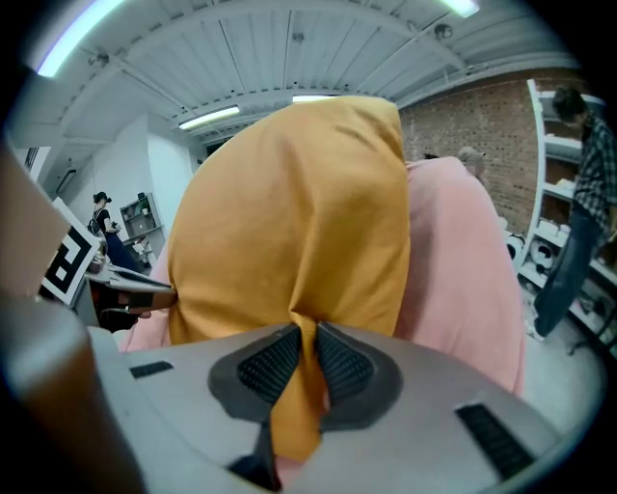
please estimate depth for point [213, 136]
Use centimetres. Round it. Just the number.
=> 297
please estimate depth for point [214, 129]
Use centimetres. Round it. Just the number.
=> 266
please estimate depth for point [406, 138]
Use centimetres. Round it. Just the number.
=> 243
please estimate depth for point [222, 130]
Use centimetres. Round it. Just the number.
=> 292
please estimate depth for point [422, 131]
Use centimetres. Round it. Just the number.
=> 198
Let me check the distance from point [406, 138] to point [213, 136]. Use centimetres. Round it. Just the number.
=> 485
